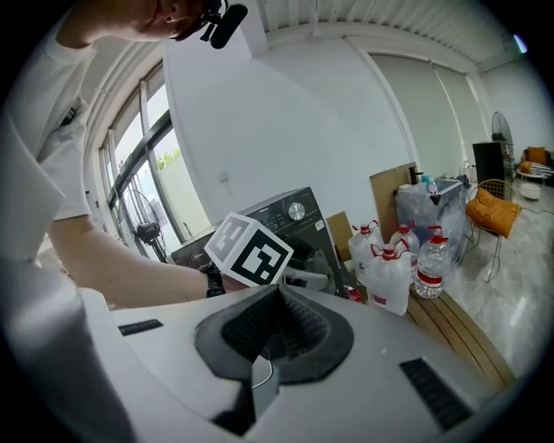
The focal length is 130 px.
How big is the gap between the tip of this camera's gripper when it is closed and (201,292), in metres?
0.097

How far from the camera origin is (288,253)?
159mm

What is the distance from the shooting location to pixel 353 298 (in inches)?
28.60

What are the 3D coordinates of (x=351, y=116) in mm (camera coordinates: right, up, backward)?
(684, 988, -951)

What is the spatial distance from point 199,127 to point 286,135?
0.965 metres

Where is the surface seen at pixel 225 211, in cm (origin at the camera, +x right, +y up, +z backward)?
(-57.6, 10.1, -134.9)

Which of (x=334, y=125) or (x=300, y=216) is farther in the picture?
(x=334, y=125)

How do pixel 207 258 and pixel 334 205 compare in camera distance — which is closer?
pixel 207 258

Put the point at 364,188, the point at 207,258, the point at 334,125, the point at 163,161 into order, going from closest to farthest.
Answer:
the point at 207,258
the point at 334,125
the point at 364,188
the point at 163,161

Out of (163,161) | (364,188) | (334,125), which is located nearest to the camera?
(334,125)

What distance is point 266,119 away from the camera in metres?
1.050

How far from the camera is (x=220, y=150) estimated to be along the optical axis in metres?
1.176

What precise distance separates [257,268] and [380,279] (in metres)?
0.767

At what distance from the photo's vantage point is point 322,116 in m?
0.989

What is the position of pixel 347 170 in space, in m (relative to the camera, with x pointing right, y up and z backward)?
(0.636, 0.467, -1.103)

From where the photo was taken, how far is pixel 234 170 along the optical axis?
4.004 feet

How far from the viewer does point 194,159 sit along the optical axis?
4.022 ft

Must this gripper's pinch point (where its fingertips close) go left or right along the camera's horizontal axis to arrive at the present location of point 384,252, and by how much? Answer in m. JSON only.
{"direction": "right", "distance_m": 0.565}

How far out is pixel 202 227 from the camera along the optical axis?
179.6 centimetres

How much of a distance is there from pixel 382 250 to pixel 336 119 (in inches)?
45.78

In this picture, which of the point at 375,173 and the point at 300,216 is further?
the point at 375,173

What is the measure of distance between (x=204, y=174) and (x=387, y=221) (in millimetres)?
2004

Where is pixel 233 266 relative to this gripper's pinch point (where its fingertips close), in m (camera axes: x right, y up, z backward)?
(-0.039, 0.007, -0.018)

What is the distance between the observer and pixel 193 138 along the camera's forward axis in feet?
3.806

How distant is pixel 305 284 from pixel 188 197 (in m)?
2.080

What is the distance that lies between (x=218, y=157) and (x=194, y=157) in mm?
321

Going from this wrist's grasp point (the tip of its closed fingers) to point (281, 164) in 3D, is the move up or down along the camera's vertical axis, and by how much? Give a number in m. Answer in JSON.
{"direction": "up", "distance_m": 0.571}
